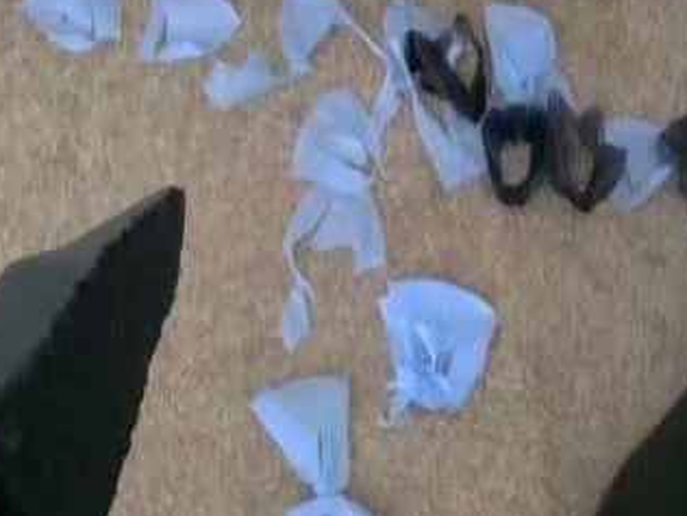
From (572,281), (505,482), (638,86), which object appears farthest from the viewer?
(638,86)

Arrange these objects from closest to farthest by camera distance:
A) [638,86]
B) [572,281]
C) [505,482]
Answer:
[505,482]
[572,281]
[638,86]

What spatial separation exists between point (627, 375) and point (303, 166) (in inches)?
7.90

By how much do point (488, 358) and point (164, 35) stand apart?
0.239 m

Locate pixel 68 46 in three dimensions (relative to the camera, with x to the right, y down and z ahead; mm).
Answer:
(-162, -94, 424)

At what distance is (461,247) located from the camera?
0.398 meters

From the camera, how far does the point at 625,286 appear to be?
0.397m

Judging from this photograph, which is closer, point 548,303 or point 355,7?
point 548,303

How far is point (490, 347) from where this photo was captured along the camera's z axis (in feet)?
1.247

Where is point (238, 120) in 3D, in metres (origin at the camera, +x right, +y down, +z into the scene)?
(-0.061, -0.061, 0.416)

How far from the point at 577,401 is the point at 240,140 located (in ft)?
0.715

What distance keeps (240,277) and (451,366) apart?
0.118 metres

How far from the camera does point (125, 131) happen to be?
16.13 inches

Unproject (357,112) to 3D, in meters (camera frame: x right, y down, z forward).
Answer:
(0.010, -0.066, 0.420)

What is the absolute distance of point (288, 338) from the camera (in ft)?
1.228

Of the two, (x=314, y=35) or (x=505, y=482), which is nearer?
(x=505, y=482)

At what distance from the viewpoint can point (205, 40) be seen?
0.430 metres

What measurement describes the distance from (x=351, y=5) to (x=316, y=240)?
0.416 ft

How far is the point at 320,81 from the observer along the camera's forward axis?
428 millimetres

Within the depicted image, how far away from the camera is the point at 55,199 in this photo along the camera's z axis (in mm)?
392

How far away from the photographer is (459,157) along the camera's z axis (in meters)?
0.414
